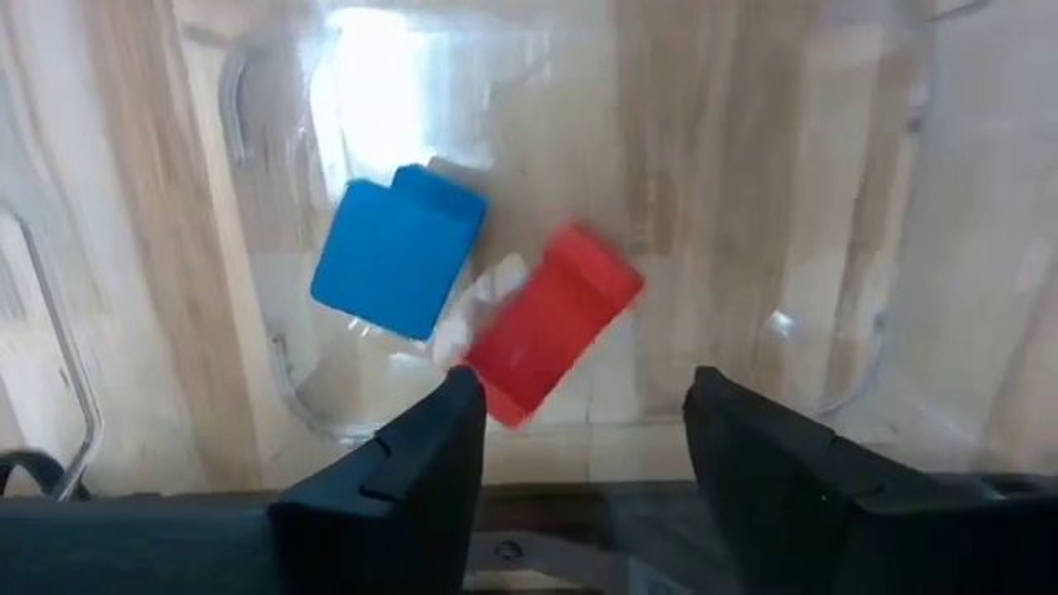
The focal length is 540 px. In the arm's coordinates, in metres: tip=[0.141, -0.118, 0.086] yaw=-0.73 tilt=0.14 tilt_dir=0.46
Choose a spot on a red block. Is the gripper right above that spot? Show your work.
Red block: at (549, 323)
Spot straight below the gripper: (561, 332)
Error right in the picture ≈ -0.003 m
Error up in the picture ≈ 0.002 m
Picture right, in the arm's axes = (cos(yaw), sin(yaw)) = (cos(-0.73), sin(-0.73)) = (0.745, -0.667)
Picture up, in the arm's axes = (-sin(yaw), cos(yaw)) = (0.667, 0.745)
Move = error right × picture right + error up × picture up = -0.003 × (0.745, -0.667) + 0.002 × (0.667, 0.745) = (-0.001, 0.003) m
Goal = tip + move = (0.141, -0.118) + (-0.001, 0.003) = (0.140, -0.115) m
Length of the move = √((-0.001)² + 0.003²) = 0.003 m
Lined up (within 0.02 m)? 0.003 < 0.02, so yes
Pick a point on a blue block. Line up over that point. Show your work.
Blue block: at (397, 248)
Spot straight below the gripper: (561, 332)
Error right in the picture ≈ -0.040 m
Error up in the picture ≈ 0.028 m
Picture right, in the arm's axes = (cos(yaw), sin(yaw)) = (cos(-0.73), sin(-0.73)) = (0.745, -0.667)
Picture up, in the arm's axes = (-sin(yaw), cos(yaw)) = (0.667, 0.745)
Move = error right × picture right + error up × picture up = -0.040 × (0.745, -0.667) + 0.028 × (0.667, 0.745) = (-0.011, 0.048) m
Goal = tip + move = (0.141, -0.118) + (-0.011, 0.048) = (0.130, -0.070) m
Length of the move = √((-0.011)² + 0.048²) = 0.049 m
Lined up to begin with (within 0.02 m)? 0.049 ≥ 0.02, so no
